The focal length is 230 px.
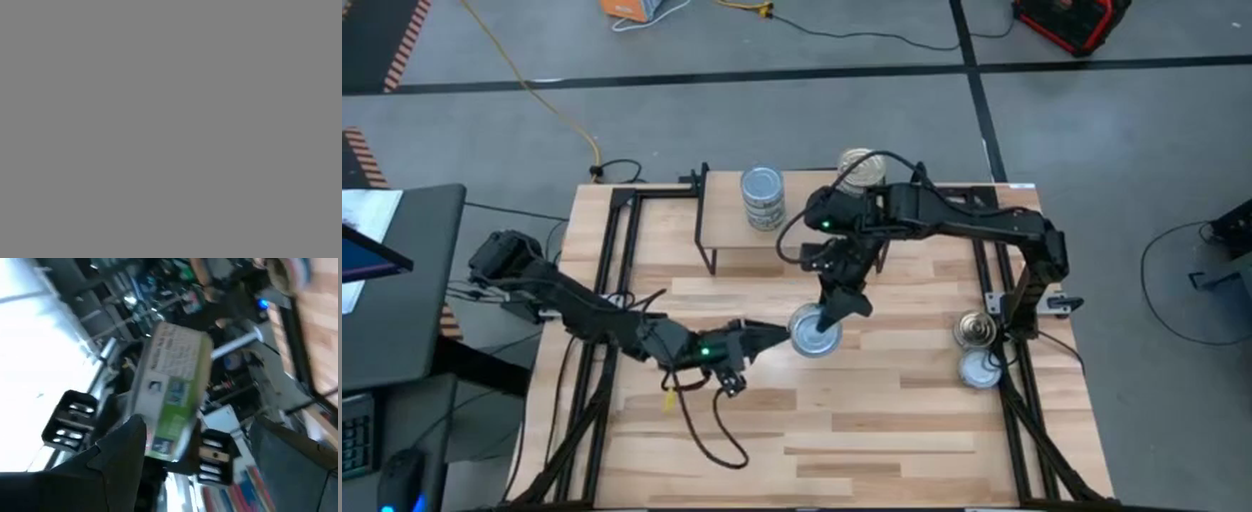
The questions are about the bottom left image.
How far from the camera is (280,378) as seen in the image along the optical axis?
11.721ft

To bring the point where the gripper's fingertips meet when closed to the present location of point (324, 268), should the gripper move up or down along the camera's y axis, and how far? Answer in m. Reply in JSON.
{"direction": "up", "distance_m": 0.223}

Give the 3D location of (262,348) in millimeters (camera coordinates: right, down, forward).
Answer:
(1540, -596, 3708)

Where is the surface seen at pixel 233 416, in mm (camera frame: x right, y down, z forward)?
(1309, 637, 4576)

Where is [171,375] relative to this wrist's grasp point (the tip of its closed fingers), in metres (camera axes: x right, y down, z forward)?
(-0.012, -0.026, 0.024)

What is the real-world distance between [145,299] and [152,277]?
0.274 m

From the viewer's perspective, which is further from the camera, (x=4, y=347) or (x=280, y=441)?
(x=4, y=347)

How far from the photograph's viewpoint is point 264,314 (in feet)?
6.499

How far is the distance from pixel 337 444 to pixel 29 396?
9.118 ft

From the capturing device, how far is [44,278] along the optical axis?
10.876ft

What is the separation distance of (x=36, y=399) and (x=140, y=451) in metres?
2.841

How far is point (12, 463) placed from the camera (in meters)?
2.014

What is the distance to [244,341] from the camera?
143.50 inches

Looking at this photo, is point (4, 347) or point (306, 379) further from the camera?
point (4, 347)

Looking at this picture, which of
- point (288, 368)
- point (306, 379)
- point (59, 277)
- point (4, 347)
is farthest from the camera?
point (59, 277)

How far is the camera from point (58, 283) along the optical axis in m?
3.359

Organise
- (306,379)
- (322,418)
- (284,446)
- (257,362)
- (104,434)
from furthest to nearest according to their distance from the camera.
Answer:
1. (257,362)
2. (306,379)
3. (322,418)
4. (104,434)
5. (284,446)

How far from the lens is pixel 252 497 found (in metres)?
0.323

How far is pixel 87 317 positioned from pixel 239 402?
3205mm

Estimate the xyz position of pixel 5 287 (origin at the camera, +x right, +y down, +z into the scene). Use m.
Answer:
(-1.952, -1.163, 2.769)

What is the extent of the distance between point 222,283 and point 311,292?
188 millimetres

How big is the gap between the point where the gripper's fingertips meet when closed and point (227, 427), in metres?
4.708

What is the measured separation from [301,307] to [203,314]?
0.766 ft

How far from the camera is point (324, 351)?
0.512 meters

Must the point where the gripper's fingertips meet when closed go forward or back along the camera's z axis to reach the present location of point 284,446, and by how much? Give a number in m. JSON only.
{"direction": "back", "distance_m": 0.035}

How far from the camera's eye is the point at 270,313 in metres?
0.712

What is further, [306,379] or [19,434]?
[19,434]
